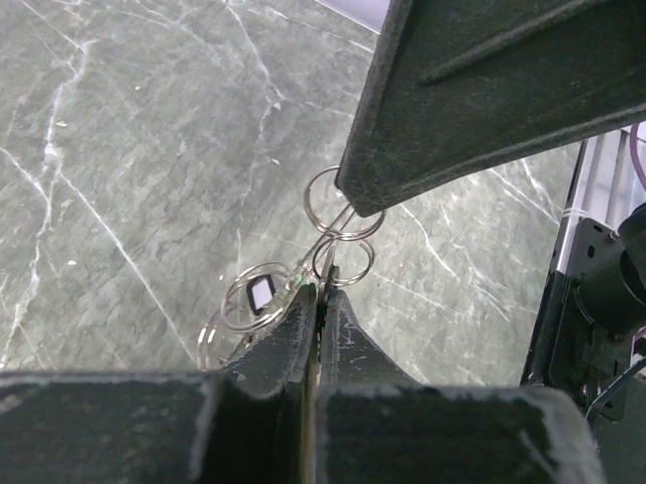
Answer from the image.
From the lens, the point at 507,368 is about 35.1 cm away.
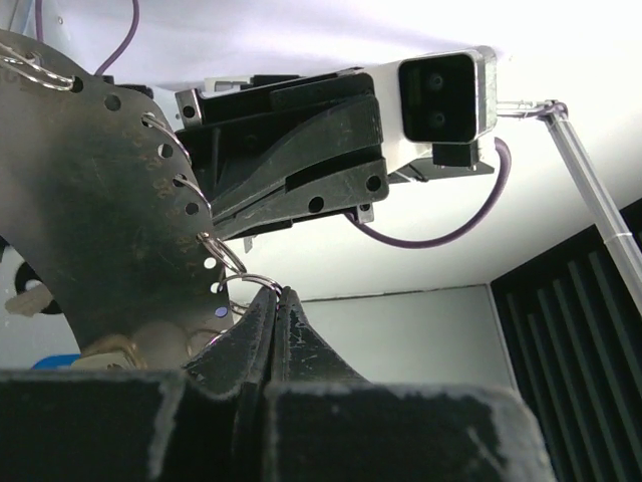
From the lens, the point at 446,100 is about 21.4 cm away.
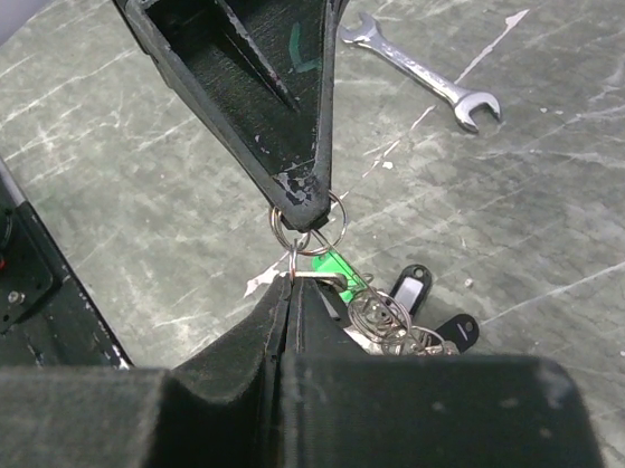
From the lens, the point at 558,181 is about 33.7 cm away.
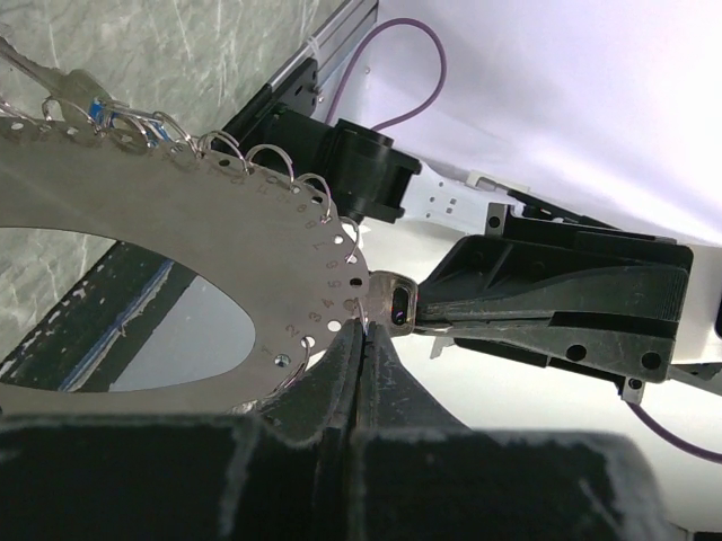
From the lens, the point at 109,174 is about 15.6 cm away.
